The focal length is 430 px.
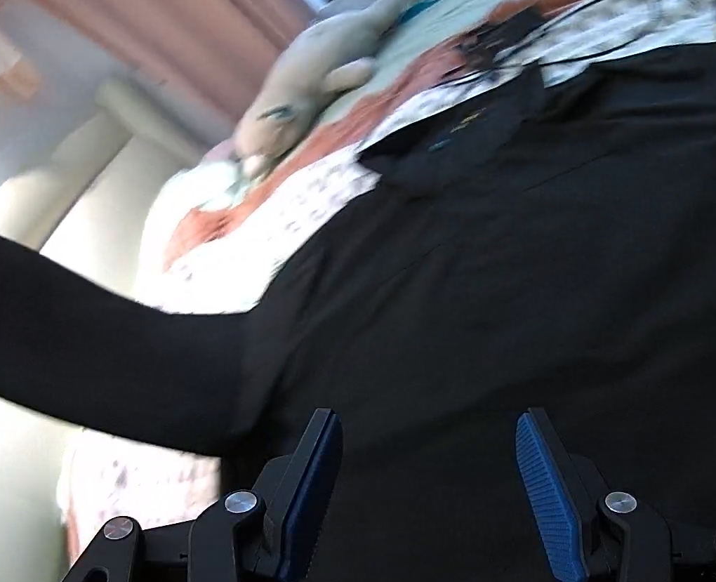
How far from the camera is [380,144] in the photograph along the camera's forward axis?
1.616 feet

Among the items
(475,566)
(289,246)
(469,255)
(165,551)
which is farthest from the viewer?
(289,246)

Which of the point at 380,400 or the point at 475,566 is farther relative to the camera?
the point at 380,400

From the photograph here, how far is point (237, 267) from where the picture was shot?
70.7cm

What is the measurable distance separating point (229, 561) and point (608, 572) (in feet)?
0.215

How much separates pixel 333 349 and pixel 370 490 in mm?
141

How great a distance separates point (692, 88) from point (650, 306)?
21.2 centimetres

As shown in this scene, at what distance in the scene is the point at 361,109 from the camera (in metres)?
0.803

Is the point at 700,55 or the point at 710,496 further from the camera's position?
the point at 700,55

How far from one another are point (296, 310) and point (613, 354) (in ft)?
1.082

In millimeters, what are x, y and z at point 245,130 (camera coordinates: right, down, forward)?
(-296, -405, 1027)

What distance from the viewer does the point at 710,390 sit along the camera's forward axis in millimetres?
141

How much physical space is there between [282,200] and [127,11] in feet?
3.966

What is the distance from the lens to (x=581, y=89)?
0.323m

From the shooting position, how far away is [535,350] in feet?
0.744

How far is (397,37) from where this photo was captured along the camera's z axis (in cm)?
103.7

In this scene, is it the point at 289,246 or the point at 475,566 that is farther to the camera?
the point at 289,246

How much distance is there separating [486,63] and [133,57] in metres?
1.408

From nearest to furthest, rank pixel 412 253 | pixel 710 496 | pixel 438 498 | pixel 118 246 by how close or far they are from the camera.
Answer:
pixel 710 496 → pixel 438 498 → pixel 412 253 → pixel 118 246

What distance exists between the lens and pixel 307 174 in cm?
71.7

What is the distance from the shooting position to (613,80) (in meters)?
0.315

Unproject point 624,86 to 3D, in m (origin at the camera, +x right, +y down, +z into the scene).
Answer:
(0.227, -0.187, 0.300)

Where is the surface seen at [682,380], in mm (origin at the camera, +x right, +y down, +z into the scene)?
(147, 40, 155)
